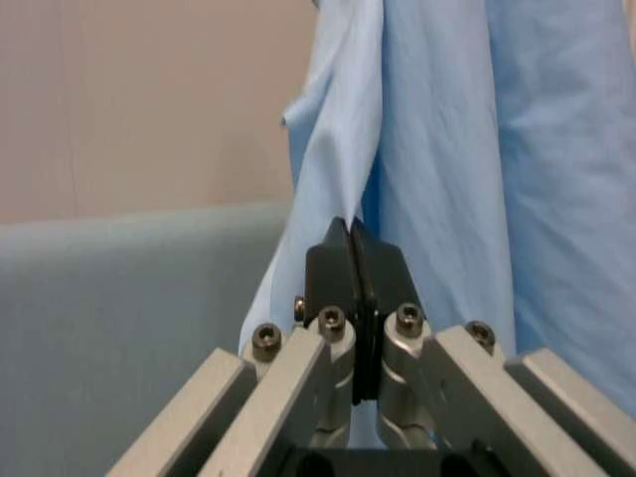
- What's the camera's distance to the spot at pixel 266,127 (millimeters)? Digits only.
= 658
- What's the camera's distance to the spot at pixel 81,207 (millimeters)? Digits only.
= 449
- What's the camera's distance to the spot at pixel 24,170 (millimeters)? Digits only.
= 411
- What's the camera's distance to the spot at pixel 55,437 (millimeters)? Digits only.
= 365
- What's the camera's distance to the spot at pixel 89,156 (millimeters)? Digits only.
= 457
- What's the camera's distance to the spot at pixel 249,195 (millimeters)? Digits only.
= 639
